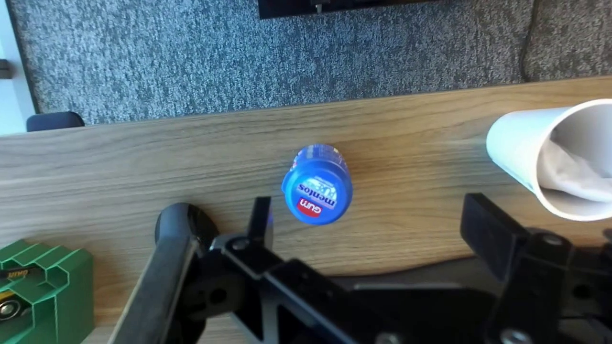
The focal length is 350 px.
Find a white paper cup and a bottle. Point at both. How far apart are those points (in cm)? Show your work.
White paper cup: at (519, 132), depth ≈ 28.6 cm
Bottle: at (317, 185), depth ≈ 27.5 cm
Difference across the image ≈ 17.1 cm
Depth difference = 28.6 - 27.5 = 1.1 cm
Distance = √(difference across the image² + depth difference²) = √(17.1² + 1.1²) = 17.1 cm
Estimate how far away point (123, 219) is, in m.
0.407
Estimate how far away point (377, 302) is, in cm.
8.8
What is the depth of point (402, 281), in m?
0.387
